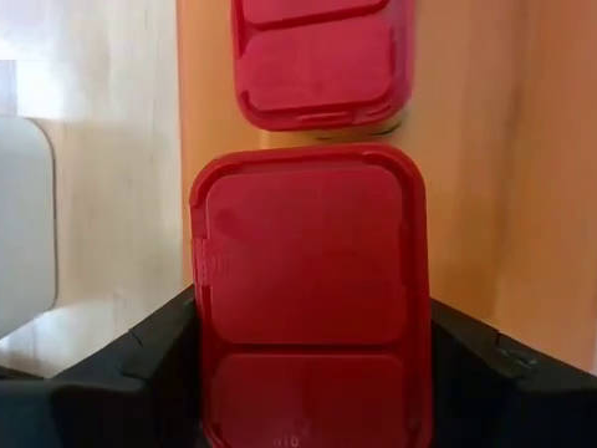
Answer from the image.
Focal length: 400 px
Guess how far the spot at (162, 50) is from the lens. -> 20.4 cm
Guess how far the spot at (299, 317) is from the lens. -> 7.8 cm
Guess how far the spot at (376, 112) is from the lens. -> 10.9 cm
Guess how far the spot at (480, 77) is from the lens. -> 17.6 cm
